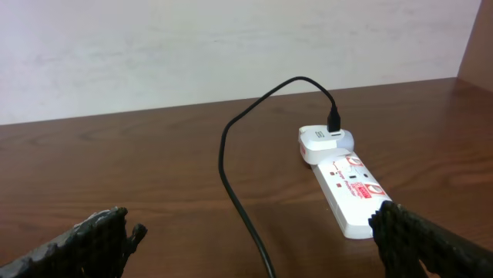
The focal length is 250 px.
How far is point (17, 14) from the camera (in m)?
0.501
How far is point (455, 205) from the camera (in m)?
0.296
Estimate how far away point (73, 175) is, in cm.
41.6
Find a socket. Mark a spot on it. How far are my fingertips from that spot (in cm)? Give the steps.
Where the fingertips would meet: pixel (243, 229), depth ≈ 9.5 cm
Socket: pixel (347, 185), depth ≈ 30.4 cm
Ahead = object depth - fingertip depth = 30.4 - 9.5 = 20.9 cm
Right of the fingertips ≈ 12.6 cm
Down from the fingertips ≈ 2.3 cm
Total distance = sqrt(ahead^2 + right^2 + down^2) = sqrt(20.9^2 + 12.6^2 + 2.3^2) = 24.5 cm
